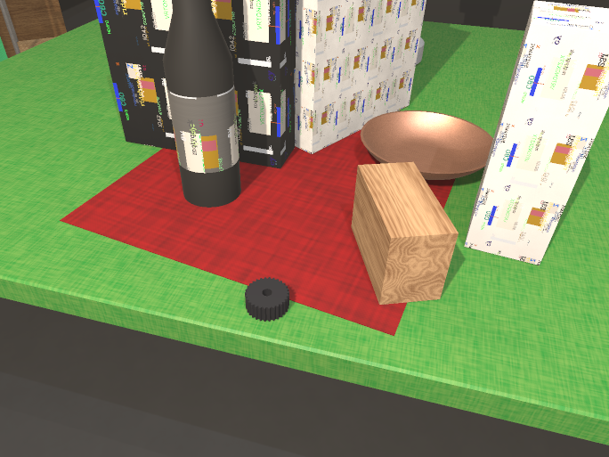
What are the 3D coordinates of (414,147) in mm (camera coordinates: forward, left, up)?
(593, -133, 98)

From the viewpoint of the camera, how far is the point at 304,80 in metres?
0.54

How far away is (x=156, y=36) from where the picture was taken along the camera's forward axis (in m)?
0.50

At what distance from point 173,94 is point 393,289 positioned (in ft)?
0.82

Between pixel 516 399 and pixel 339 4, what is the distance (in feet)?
1.32

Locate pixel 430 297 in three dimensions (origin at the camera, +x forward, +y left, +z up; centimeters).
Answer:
(39.3, -10.2, -5.5)

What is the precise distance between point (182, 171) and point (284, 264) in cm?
14.3

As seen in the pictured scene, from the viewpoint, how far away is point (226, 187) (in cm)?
48.4

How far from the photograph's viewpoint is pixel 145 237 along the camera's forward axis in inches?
17.72

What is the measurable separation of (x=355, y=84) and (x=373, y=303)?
0.30m

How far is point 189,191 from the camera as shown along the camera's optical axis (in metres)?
0.49

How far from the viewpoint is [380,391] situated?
106.4 cm

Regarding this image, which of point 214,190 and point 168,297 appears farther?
point 214,190

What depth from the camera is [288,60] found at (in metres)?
0.51

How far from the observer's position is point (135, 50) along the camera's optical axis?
0.52 meters

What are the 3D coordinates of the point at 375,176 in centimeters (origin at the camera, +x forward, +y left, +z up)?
(41.3, -6.0, 4.4)

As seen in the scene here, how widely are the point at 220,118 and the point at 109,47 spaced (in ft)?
0.60

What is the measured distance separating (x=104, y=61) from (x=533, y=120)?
70.1cm

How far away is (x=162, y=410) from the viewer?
101.5 cm
